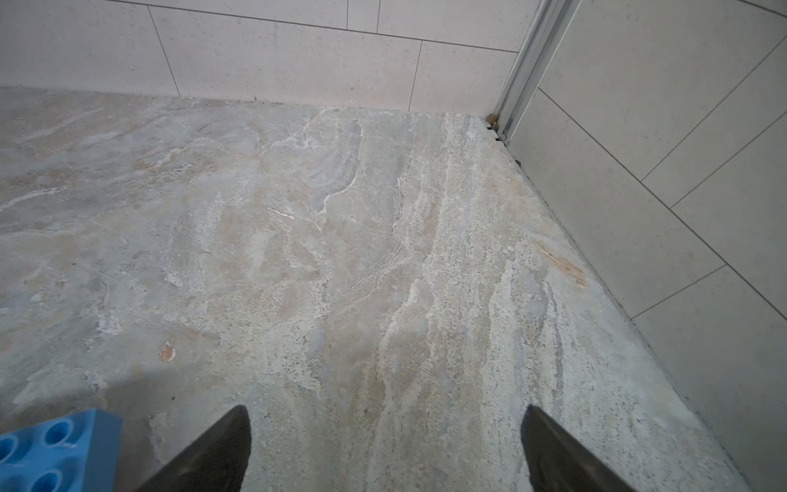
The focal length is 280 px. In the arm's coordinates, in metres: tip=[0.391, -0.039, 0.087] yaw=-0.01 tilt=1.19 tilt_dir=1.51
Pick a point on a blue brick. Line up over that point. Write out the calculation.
Blue brick: at (58, 455)
Going straight down, the gripper lands at: (365, 455)
Gap right in the image ≈ -0.123 m
Gap up in the image ≈ -0.008 m
Image right, in the arm's axes = (cos(yaw), sin(yaw)) = (cos(-0.01), sin(-0.01)) = (1.000, -0.010)
Image up, in the arm's axes = (-sin(yaw), cos(yaw)) = (0.010, 1.000)
Move = gap right · image right + gap up · image up = -0.123 · (1.000, -0.010) + (-0.008) · (0.010, 1.000) = (-0.123, -0.007) m
Target = tip + move = (0.391, -0.039) + (-0.123, -0.007) = (0.268, -0.046) m
Length of the move = √((-0.123)² + (-0.007)²) = 0.123 m
Lined up already (within 0.02 m)? 0.123 ≥ 0.02, so no
